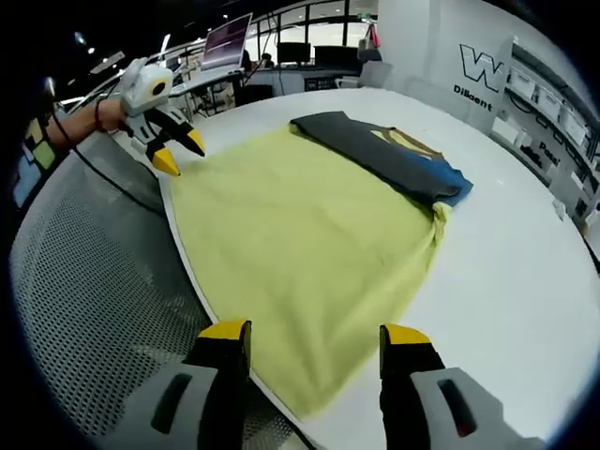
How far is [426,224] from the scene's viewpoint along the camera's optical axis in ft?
0.652

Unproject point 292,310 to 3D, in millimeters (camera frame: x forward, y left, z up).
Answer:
(141, 15, -57)

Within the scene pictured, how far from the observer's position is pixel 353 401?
0.097 metres

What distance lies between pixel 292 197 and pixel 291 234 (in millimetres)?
54

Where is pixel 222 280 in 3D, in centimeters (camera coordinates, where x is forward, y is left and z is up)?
(15.4, 7.6, -4.0)

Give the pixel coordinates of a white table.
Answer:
[525, 272]

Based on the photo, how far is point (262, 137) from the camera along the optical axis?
0.329 meters

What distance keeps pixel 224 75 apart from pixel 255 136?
387 mm

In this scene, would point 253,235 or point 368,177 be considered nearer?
point 253,235

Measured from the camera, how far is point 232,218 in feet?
0.652

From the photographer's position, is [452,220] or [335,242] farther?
[452,220]

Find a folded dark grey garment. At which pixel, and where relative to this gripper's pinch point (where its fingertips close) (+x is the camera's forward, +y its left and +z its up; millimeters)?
[389,150], offset (171, -122, 199)

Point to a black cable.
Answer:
(112, 183)

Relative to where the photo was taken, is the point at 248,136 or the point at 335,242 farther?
the point at 248,136

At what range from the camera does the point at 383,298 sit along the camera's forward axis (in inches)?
5.69

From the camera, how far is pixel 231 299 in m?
0.144

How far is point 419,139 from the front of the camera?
37.0 cm

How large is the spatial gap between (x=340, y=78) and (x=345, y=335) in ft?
8.597

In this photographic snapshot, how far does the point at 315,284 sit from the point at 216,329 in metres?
0.087

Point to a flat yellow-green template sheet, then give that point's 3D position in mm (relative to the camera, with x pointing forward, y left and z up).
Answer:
(300, 225), at (194, 11, 9)

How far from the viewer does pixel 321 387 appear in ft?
0.344
